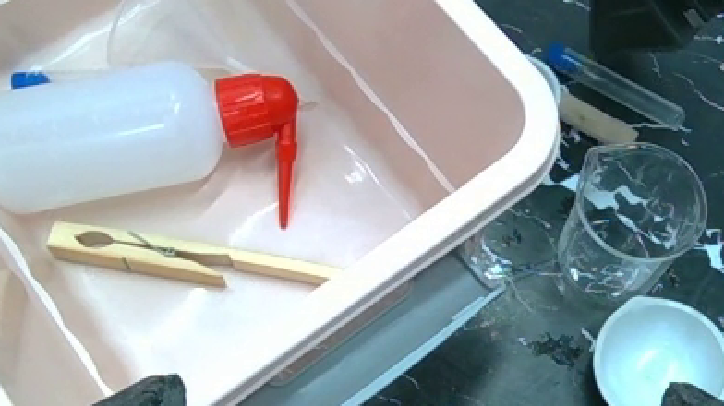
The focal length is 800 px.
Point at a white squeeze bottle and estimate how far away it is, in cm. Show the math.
Position in the image: (115, 133)
Edge pixels: (130, 192), (136, 67)
Size in the image = sqrt((136 - 130)^2 + (192 - 67)^2) = 125 px
True size: about 6.0 cm
Distance from the camera = focal length * true size / size in the image = 800 * 6.0 / 125 = 38.4 cm
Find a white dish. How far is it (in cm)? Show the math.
Position in the image: (660, 342)
Edge pixels: (599, 388), (718, 329)
Size in the image = sqrt((718 - 599)^2 + (388 - 329)^2) = 133 px
True size: about 6.4 cm
Distance from the camera = focal length * true size / size in the image = 800 * 6.4 / 133 = 38.5 cm
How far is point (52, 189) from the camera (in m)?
0.379
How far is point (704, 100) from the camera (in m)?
0.445
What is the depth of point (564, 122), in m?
0.431
